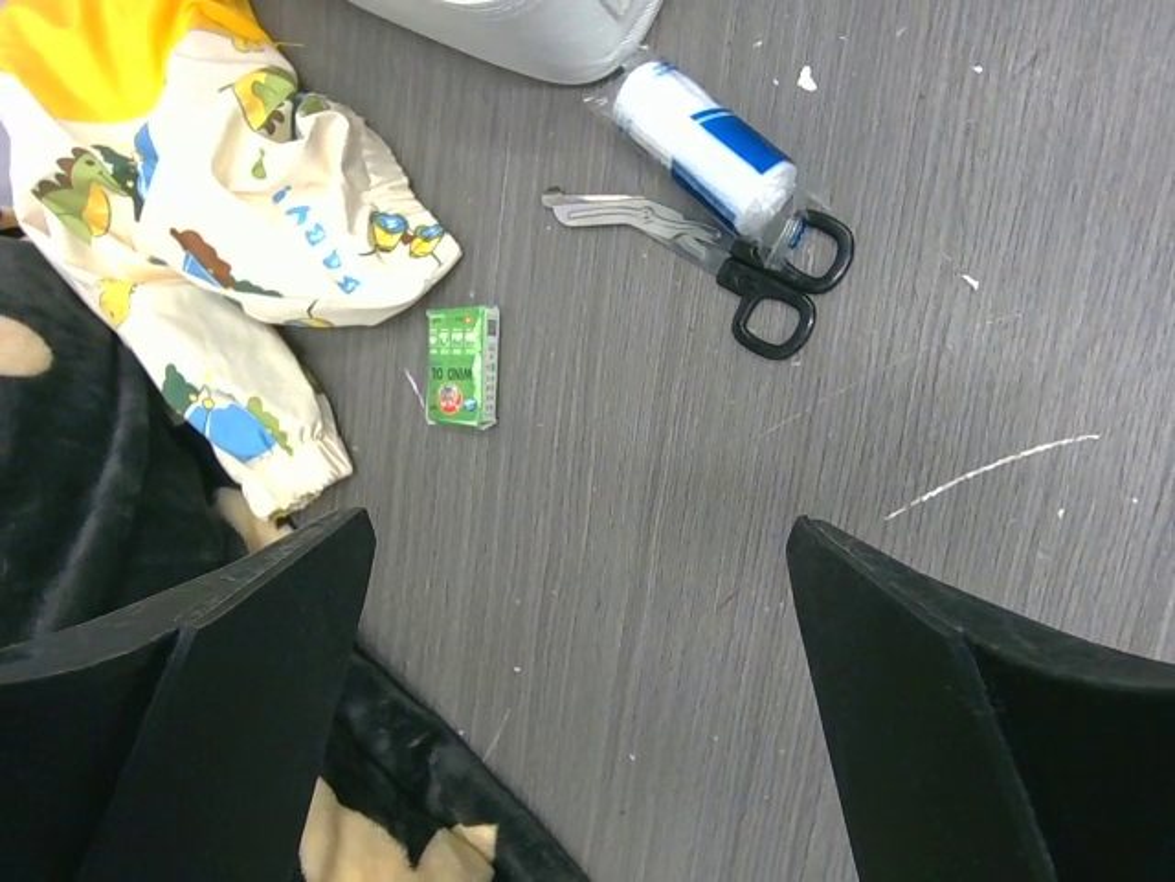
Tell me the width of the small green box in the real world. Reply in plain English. Looks like 36 mm.
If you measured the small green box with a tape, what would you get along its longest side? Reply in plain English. Looks like 59 mm.
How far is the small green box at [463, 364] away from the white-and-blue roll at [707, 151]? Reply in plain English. The distance is about 151 mm.
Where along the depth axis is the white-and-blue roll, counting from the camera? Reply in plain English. 284 mm from the camera.
